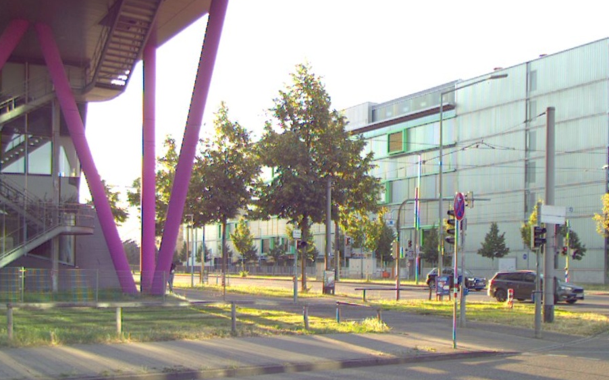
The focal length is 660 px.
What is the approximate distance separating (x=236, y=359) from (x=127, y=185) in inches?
1981

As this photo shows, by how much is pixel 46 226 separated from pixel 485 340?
72.5 feet

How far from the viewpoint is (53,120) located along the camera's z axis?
32543 millimetres

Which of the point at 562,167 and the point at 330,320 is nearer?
the point at 330,320

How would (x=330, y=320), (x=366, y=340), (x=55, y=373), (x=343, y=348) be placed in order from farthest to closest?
(x=330, y=320) > (x=366, y=340) > (x=343, y=348) > (x=55, y=373)

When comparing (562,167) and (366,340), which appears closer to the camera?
(366,340)

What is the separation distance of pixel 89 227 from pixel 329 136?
14768 millimetres

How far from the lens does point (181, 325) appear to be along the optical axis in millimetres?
16037

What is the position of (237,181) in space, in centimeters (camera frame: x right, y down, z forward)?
(-494, -51, 4851)

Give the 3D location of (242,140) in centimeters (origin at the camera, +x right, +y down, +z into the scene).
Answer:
(-466, -346, 4967)

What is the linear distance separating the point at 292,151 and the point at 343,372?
92.4 ft

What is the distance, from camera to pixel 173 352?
11.2 m

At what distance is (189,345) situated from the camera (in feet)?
39.4

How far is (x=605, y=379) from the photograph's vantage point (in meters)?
9.86

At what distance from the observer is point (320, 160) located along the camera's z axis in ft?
126

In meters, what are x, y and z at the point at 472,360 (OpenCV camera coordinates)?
(3.04, 2.97, 12.01)

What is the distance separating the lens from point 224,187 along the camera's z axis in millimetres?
48917

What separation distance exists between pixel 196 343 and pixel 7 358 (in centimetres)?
350

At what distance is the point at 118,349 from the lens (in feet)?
36.3

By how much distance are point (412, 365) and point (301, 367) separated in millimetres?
1920

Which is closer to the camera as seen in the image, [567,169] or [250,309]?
[250,309]

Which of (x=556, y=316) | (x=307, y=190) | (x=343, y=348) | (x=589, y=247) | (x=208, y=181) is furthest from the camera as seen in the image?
(x=589, y=247)

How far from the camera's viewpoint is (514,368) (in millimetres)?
10869
